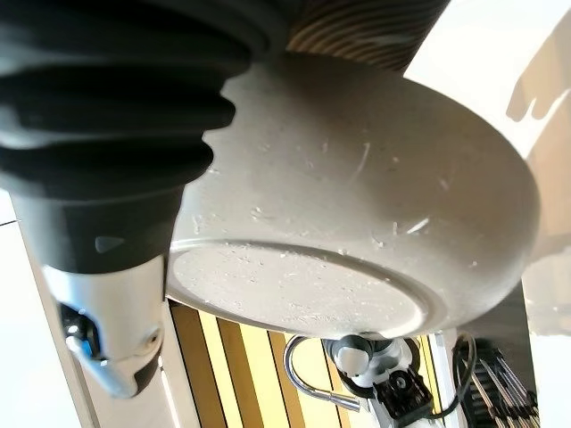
[request] Tell me the distance from the viewpoint to pixel column 122, row 269.
[reply] 71 millimeters
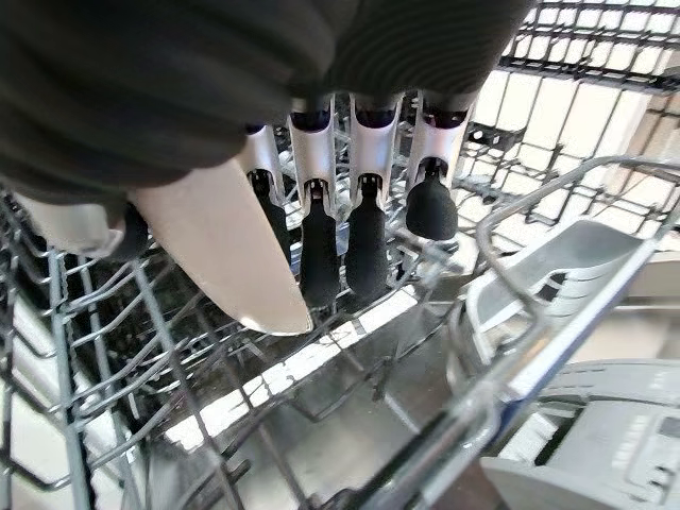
[request] Tell me the distance from the viewpoint to pixel column 426, row 31.
[reply] 64 millimeters
